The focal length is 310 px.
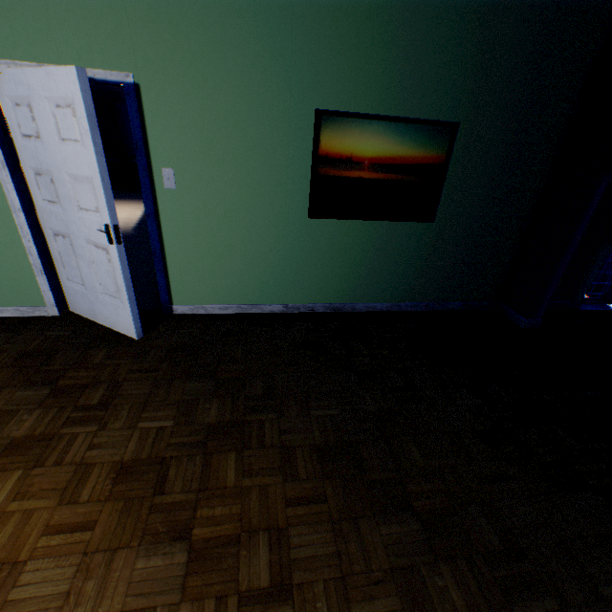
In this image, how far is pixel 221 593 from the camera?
1410 millimetres

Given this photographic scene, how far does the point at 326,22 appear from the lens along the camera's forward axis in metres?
2.55

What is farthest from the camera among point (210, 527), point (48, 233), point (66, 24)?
point (48, 233)

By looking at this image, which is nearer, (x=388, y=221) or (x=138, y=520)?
(x=138, y=520)

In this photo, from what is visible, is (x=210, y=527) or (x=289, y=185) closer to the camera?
(x=210, y=527)

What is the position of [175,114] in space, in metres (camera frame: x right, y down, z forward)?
(-1.15, -1.69, 2.69)

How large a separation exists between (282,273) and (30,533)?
2755mm

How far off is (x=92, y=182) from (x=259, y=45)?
70.1 inches

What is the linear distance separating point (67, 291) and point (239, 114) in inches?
102

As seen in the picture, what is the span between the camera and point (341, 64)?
2.70m

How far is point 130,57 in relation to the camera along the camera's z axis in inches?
97.3

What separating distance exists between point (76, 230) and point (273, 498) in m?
2.82

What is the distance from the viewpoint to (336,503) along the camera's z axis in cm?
180

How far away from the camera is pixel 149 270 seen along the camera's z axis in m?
4.66

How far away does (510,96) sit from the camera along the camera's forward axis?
3.02 meters

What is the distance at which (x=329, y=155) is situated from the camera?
3023mm

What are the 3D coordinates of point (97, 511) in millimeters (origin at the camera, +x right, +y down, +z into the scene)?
(-1146, 1125, 1679)

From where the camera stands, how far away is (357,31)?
2.61 metres

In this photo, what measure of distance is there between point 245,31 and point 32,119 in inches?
73.1

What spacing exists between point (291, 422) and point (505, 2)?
3989 mm

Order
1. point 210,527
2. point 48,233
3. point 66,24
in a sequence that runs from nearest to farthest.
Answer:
point 210,527 < point 66,24 < point 48,233

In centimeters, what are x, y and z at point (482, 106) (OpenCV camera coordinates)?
(175, -197, 303)

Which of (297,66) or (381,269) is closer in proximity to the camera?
(297,66)
